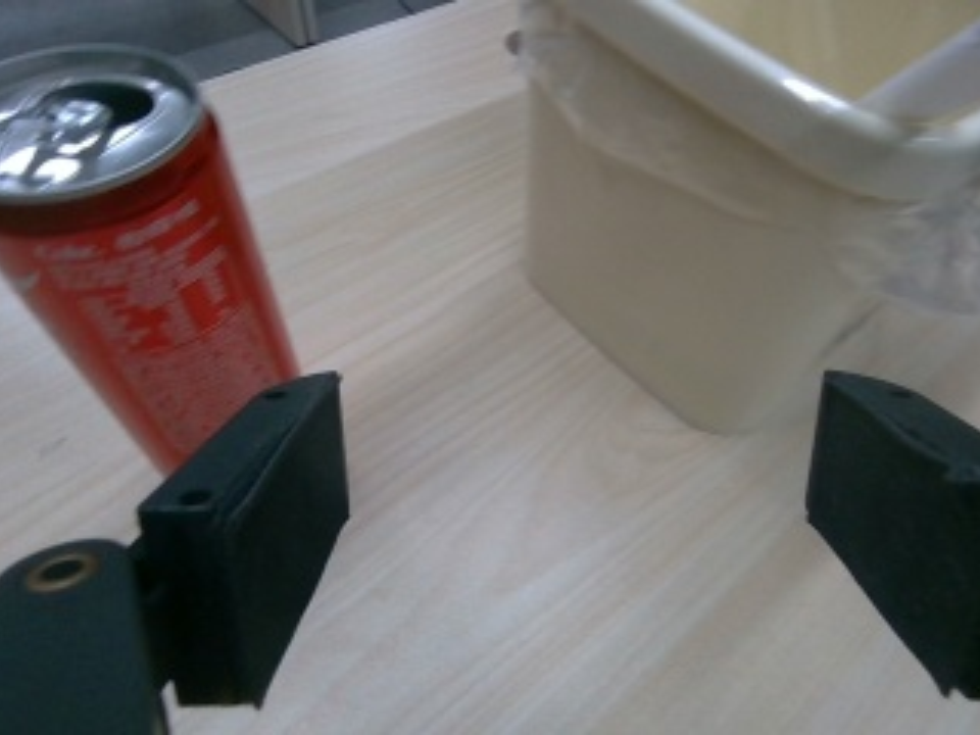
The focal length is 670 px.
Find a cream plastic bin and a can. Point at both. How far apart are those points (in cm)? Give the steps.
Cream plastic bin: at (733, 200), depth ≈ 19.4 cm
Can: at (71, 154), depth ≈ 13.4 cm
Offset in the image plane ≈ 15.3 cm
Depth offset = 19.4 - 13.4 = 6.0 cm
Straight-line distance = √(offset in the image plane² + depth offset²) = √(15.3² + 6.0²) = 16.4 cm
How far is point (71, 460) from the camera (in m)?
0.25
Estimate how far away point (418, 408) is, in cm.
27.5
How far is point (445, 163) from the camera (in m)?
0.37
